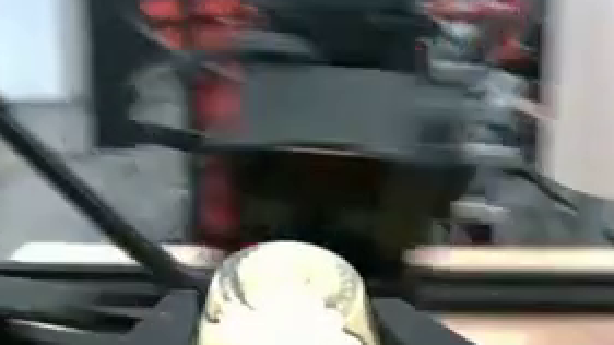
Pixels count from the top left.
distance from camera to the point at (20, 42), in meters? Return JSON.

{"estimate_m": 4.970}

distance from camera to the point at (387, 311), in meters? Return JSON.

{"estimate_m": 0.099}

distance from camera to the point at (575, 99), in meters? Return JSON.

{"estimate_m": 0.476}

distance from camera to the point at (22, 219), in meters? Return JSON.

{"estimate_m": 3.365}

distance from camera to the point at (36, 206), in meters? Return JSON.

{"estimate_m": 3.423}

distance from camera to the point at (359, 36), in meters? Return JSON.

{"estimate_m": 0.232}

